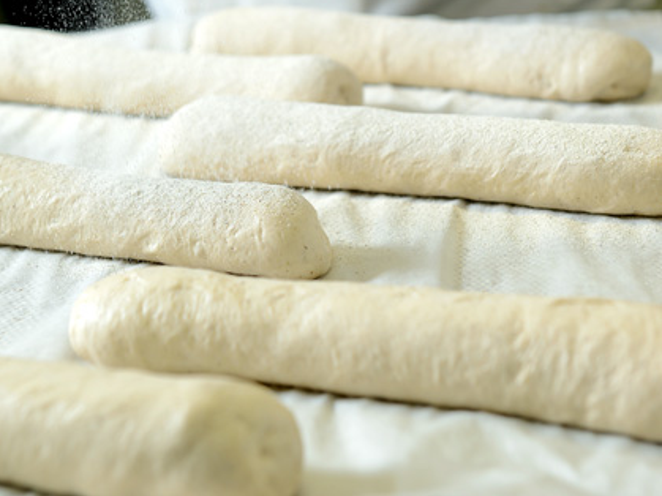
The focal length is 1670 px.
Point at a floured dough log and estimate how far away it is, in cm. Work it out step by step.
Position in the image: (443, 51)
Edges: (196, 26), (648, 73)
Span in the image = √((648 − 196)² + (73 − 26)²) = 454 px
Actual span ≈ 26.9 cm
Depth = focal length × actual span / span in the image = 1670 × 26.9 / 454 = 98.9 cm
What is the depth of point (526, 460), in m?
0.674
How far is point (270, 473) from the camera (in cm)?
64.8
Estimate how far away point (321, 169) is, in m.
0.868
